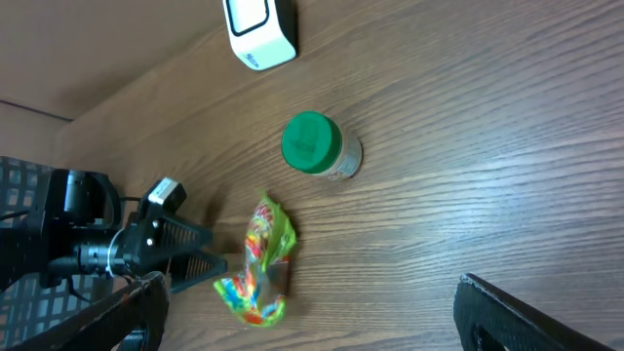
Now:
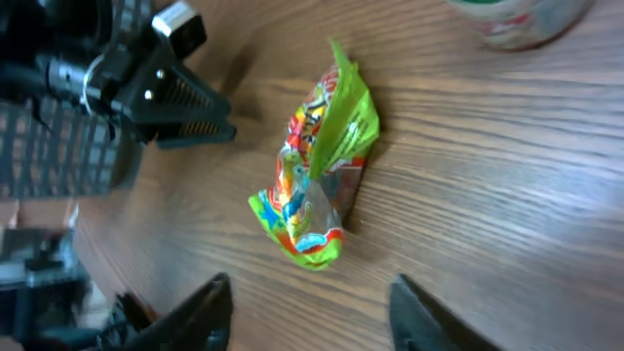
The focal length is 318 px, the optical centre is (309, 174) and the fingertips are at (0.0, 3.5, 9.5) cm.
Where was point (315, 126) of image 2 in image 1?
[264, 243]
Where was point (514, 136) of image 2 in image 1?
[357, 220]
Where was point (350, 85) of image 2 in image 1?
[279, 217]
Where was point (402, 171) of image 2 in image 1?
[314, 254]
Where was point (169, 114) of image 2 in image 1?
[166, 251]
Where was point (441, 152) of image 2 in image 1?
[328, 238]
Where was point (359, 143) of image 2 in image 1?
[285, 249]
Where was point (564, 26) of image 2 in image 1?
[356, 168]
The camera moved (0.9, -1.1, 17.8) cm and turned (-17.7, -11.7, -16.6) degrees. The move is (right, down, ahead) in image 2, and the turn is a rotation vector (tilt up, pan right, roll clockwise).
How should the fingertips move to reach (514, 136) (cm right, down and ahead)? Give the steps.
Same point in image 1: (357, 220)
Lens distortion: small
With the camera's turn undone = (357, 220) rotated by (17.7, 11.7, 16.6) degrees = (424, 144)
Shift in x = 424 - 514 = -90 px
Pixels from centre = 424 - 309 = 115 px
Depth = (focal length × move right - pixels from centre × move ahead) / shift = (318 × 0.9 - 115 × 17.8) / (-90) = (286.2 - 2047) / (-90) = -1760.8 / (-90) = 19.6 cm
Right of the camera ≈ 12.8 cm
Down from the camera ≈ -2.3 cm
From the fingertips = (right, down, depth) - fingertips = (12.8, -2.3, 19.6) - (0.0, 3.5, 9.5) = (12.8, -5.8, 10.1) cm
Is that point where the fingertips would close? no
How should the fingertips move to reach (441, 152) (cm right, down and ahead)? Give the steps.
Same point in image 1: (328, 238)
Lens distortion: small
With the camera's turn undone = (328, 238) rotated by (17.7, 11.7, 16.6) degrees = (388, 153)
Shift in x = 388 - 441 = -53 px
Pixels from centre = 388 - 309 = 79 px
Depth = (focal length × move right - pixels from centre × move ahead) / shift = (318 × 0.9 - 79 × 17.8) / (-53) = (286.2 - 1406.2) / (-53) = -1120 / (-53) = 21.1 cm
Right of the camera = (x - centre x) × depth / focal length = (441 - 309) × 21.1 / 318 = 8.8 cm
Down from the camera = (y - centre y) × depth / focal length = (152 - 174) × 21.1 / 318 = -1.5 cm
From the fingertips = (right, down, depth) - fingertips = (8.8, -1.5, 21.1) - (0.0, 3.5, 9.5) = (8.8, -5.0, 11.6) cm
Is that point where the fingertips would close? no
